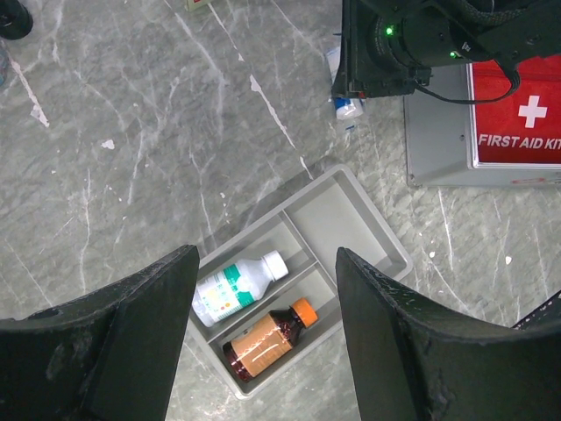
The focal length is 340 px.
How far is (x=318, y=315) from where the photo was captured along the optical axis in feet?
1.293

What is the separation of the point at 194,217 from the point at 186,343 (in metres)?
0.136

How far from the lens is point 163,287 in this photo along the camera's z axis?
0.110 m

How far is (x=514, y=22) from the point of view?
17.3cm

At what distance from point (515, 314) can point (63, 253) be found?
1.774 ft

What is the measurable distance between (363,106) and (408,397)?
397 millimetres

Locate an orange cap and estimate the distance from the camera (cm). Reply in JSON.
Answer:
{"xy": [305, 311], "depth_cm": 35.6}

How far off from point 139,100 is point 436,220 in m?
0.379

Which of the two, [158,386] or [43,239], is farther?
[43,239]

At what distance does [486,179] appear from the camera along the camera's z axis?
0.377 meters

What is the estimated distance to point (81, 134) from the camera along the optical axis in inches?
14.60

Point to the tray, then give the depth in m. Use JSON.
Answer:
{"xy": [337, 228], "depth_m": 0.406}

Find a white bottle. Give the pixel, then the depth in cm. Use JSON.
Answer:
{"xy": [232, 285], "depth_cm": 33.8}

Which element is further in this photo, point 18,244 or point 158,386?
point 18,244

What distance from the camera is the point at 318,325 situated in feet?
1.265

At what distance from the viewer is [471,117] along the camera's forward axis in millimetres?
309

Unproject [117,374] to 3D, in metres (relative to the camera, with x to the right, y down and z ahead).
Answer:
(-0.038, 0.038, 0.080)

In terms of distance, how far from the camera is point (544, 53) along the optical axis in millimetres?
180

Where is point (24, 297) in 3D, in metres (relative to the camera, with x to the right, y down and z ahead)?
(-0.264, 0.088, 0.350)

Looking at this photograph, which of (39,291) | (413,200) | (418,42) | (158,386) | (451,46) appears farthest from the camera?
(413,200)
